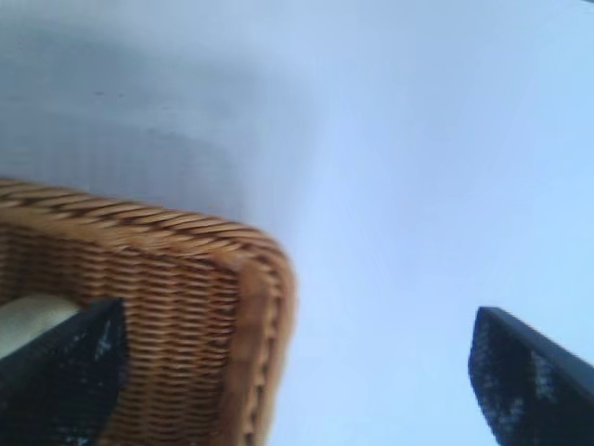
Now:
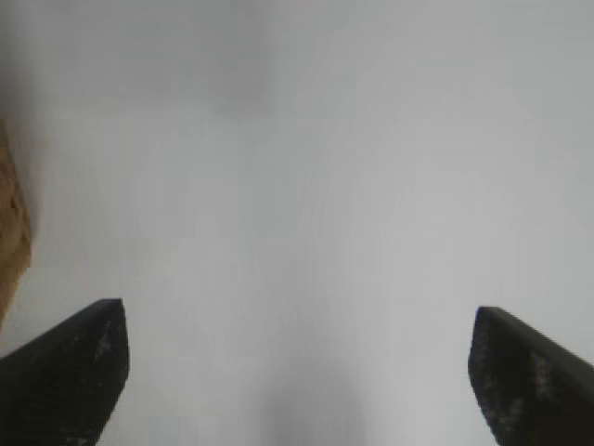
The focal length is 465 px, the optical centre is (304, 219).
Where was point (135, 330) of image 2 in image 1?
out of view
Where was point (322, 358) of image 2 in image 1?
out of view
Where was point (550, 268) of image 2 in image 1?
out of view
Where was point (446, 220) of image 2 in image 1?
out of view
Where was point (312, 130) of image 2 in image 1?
hidden
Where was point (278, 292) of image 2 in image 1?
out of view
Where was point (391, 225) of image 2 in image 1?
out of view
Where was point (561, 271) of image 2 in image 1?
out of view
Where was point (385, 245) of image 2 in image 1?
out of view
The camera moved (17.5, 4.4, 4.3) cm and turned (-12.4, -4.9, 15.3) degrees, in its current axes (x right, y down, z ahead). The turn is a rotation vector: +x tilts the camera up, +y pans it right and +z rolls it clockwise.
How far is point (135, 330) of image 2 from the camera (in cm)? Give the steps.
Match in image 1: out of view, so can't triangulate
Estimated depth ≈ 32.2 cm
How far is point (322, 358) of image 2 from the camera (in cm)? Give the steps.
Match in image 1: out of view, so can't triangulate
Estimated depth ≈ 33.6 cm
